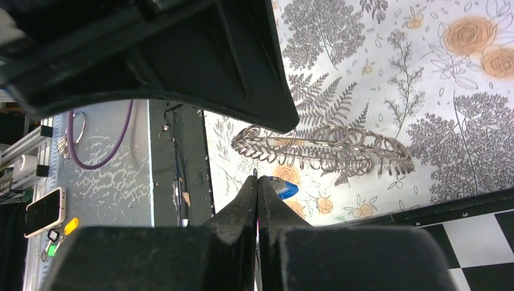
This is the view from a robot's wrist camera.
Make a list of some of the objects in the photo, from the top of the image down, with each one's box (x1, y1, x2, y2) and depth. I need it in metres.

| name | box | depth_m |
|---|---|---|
| white cup | [13, 155, 37, 181] | 0.692 |
| smartphone | [24, 187, 66, 238] | 0.591 |
| yellow key fob | [64, 218, 79, 236] | 0.546 |

